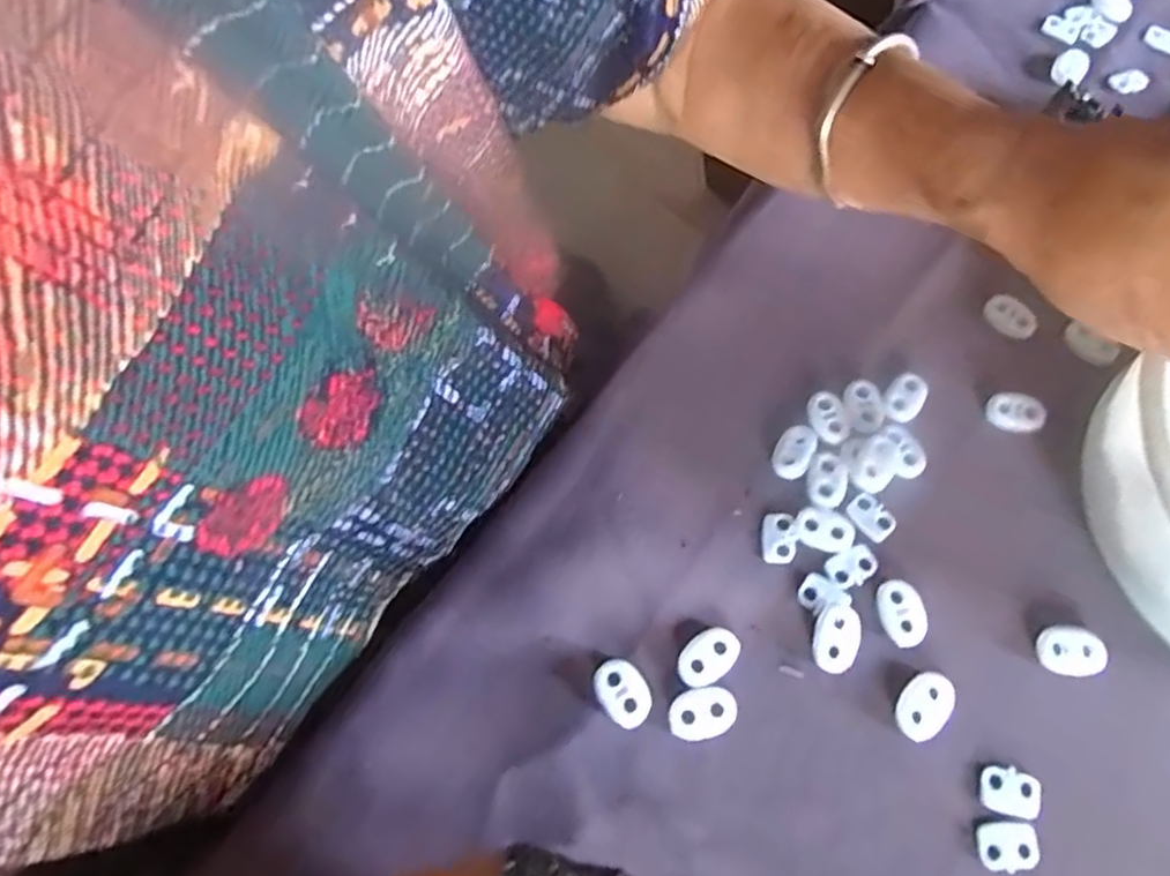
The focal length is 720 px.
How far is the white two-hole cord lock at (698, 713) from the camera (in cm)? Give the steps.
Edge pixels: (668, 713), (736, 713)
Real size ≈ 2.4 cm
Size in the image = 736 - 668 = 68 px
Depth = focal length * real size / size in the image = 720 * 2.4 / 68 = 25.4 cm
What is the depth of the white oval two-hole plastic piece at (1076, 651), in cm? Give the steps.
Edge pixels: (1034, 651), (1107, 651)
Real size ≈ 2.6 cm
Size in the image = 1107 - 1034 = 73 px
Depth = focal length * real size / size in the image = 720 * 2.6 / 73 = 25.6 cm
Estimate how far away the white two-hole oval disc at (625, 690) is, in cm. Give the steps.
Edge pixels: (622, 659), (622, 728)
Real size ≈ 2.4 cm
Size in the image = 728 - 659 = 69 px
Depth = focal length * real size / size in the image = 720 * 2.4 / 69 = 25.0 cm
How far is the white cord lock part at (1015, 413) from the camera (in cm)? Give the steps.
Edge pixels: (983, 408), (1046, 419)
Real size ≈ 2.6 cm
Size in the image = sqrt((1046 - 983)^2 + (419 - 408)^2) = 64 px
Depth = focal length * real size / size in the image = 720 * 2.6 / 64 = 29.2 cm
